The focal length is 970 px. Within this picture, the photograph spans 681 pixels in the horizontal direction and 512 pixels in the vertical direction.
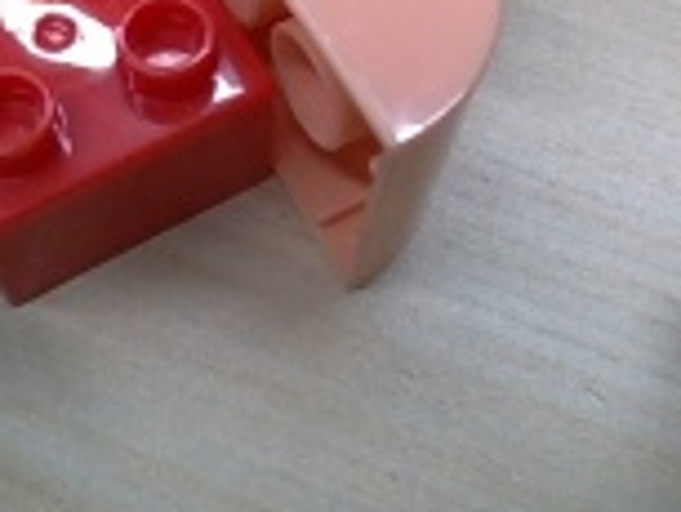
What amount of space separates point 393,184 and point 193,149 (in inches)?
0.81

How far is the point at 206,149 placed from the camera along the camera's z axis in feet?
0.304

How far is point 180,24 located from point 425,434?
4.6 cm

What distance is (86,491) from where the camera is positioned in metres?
0.093

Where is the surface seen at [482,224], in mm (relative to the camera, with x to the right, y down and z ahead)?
(15, -4, 108)

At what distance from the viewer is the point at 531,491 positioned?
0.322ft

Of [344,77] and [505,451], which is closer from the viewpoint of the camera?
[344,77]

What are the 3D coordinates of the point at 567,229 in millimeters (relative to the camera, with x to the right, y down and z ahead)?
(24, -3, 109)

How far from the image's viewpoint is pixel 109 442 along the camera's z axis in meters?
0.095

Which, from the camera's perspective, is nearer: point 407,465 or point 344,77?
point 344,77

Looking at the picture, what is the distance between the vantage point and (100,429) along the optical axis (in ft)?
0.312

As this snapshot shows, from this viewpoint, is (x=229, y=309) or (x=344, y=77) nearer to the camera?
(x=344, y=77)

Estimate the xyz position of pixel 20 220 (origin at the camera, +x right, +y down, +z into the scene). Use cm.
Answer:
(-2.9, -0.3, 8.4)

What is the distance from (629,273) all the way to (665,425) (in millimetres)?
16

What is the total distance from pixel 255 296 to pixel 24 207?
2.8 cm

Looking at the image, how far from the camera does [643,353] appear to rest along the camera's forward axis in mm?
104

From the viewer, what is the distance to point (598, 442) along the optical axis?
0.100 meters

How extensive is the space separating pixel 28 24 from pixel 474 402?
0.057 metres

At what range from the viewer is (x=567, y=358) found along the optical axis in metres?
0.103

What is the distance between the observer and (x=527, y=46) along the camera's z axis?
0.117 meters
